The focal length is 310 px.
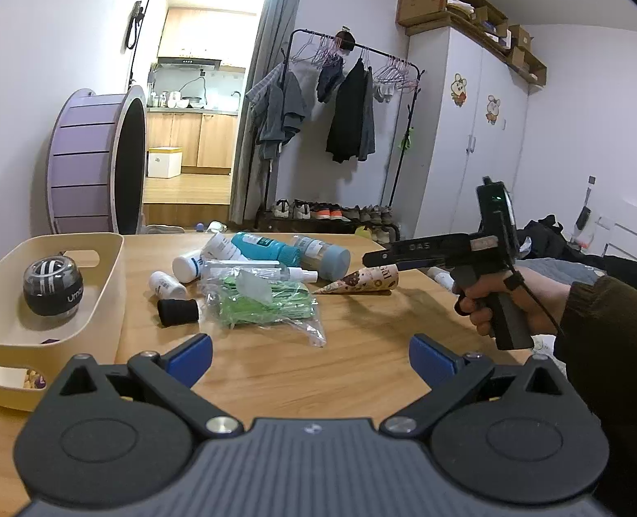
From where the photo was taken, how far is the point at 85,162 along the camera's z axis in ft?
2.558

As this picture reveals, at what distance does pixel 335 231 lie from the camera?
2.260 m

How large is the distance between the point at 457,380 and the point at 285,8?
2394 millimetres

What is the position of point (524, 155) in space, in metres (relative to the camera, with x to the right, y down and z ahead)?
(1.967, -0.991, 2.299)

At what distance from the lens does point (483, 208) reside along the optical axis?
28.8cm

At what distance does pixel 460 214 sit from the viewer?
2.292 meters

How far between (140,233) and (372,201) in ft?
5.813

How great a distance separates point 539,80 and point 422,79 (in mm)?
1371

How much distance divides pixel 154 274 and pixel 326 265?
21.4 cm

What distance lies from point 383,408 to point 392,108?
8.046ft

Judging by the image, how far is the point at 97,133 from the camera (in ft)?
2.593

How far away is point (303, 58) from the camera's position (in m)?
1.778

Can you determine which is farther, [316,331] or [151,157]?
[151,157]

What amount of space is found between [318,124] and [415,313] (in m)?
2.020

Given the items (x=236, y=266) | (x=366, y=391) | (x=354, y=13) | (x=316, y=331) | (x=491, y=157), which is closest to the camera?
(x=366, y=391)

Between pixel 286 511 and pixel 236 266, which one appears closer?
pixel 286 511

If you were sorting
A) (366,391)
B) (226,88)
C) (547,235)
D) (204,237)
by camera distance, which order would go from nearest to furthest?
1. (366,391)
2. (204,237)
3. (547,235)
4. (226,88)

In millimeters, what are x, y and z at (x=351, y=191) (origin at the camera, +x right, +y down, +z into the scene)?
(262, -532, 2385)

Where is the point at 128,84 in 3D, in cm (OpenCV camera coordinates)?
(-158.0, -147.1, 187.4)

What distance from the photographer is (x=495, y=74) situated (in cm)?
190.9

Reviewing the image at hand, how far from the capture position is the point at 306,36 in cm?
166.8

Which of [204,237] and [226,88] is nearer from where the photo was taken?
[204,237]

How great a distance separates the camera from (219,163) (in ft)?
10.908
